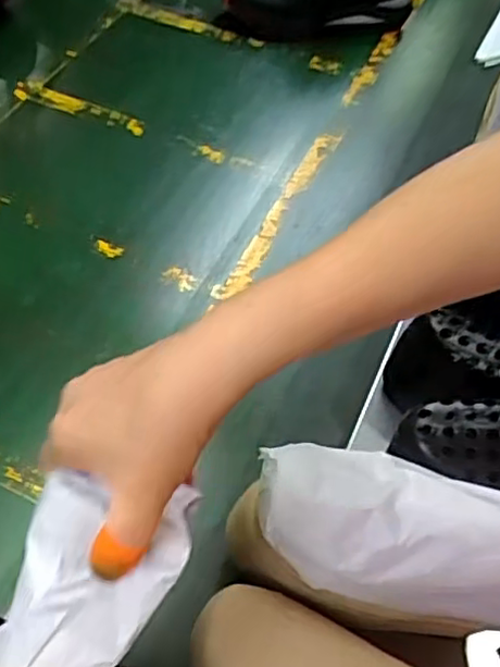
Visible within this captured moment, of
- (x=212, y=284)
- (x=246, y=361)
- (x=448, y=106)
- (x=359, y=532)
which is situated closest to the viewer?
(x=246, y=361)

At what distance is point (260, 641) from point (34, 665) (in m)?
0.17

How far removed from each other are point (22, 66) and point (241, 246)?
1.900 feet

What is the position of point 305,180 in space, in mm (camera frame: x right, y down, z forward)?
(61, -190, 912)

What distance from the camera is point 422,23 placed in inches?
45.25

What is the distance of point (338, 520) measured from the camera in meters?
0.43

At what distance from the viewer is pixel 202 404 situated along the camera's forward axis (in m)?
0.29

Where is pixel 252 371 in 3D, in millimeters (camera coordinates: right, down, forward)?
(-1, 17, 293)

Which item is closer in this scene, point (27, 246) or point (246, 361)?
point (246, 361)

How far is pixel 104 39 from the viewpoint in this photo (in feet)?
3.50

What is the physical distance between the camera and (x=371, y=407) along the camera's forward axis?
25.97 inches

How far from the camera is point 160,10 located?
1164 millimetres

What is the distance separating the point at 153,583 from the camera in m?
0.32

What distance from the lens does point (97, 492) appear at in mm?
316

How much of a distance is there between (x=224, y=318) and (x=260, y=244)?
53.3 centimetres

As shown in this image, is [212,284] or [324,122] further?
[324,122]

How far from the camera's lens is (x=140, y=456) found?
0.957 feet

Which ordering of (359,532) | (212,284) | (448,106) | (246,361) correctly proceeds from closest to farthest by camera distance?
(246,361) → (359,532) → (212,284) → (448,106)

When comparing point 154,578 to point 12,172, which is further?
point 12,172

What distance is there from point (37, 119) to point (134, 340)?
0.41 meters

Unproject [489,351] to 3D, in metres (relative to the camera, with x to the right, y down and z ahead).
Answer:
(0.187, 0.019, 0.597)

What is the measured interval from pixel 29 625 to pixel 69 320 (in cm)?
43.6

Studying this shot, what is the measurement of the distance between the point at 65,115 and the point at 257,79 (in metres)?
0.29
